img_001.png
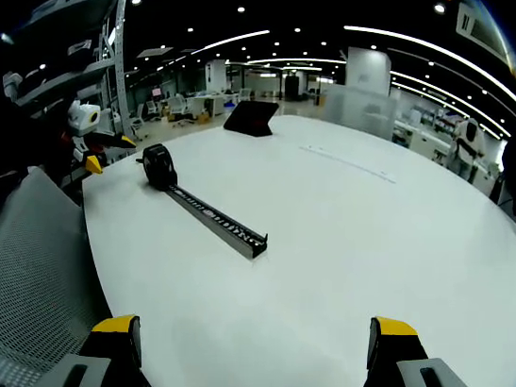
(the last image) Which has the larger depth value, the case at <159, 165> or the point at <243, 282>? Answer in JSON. {"answer": "case at <159, 165>"}
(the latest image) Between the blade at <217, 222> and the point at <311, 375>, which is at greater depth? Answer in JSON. {"answer": "blade at <217, 222>"}
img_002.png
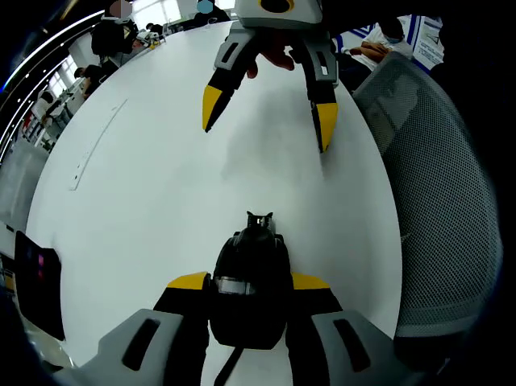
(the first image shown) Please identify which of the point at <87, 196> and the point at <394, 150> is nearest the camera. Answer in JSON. {"answer": "point at <87, 196>"}
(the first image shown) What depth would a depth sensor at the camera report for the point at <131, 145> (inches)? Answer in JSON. {"answer_in": 15.8}
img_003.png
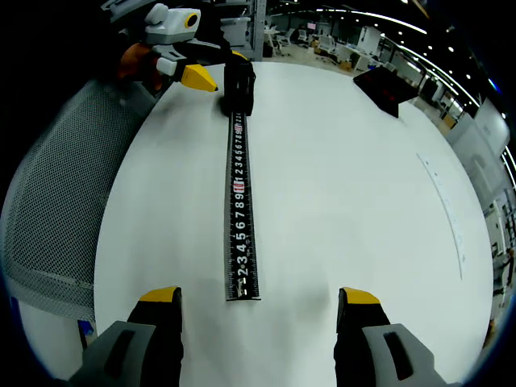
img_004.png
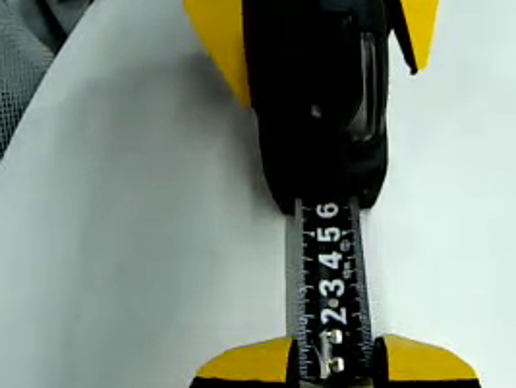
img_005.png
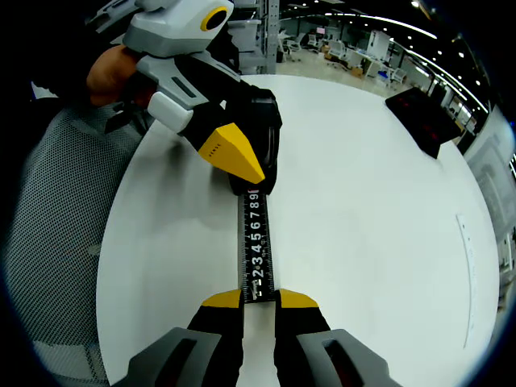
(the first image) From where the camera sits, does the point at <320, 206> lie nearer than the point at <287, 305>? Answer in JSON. {"answer": false}
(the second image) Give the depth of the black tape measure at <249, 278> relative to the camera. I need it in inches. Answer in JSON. {"answer_in": 3.2}
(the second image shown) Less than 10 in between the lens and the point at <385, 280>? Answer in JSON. {"answer": true}
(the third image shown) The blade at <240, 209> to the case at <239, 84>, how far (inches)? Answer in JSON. {"answer_in": 7.7}
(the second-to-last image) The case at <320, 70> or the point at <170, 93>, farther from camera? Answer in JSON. {"answer": "point at <170, 93>"}
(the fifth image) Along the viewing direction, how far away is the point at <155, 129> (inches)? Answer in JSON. {"answer_in": 9.8}
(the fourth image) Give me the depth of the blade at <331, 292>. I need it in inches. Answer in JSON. {"answer_in": 5.1}
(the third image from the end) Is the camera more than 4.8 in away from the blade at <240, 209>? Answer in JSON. {"answer": true}
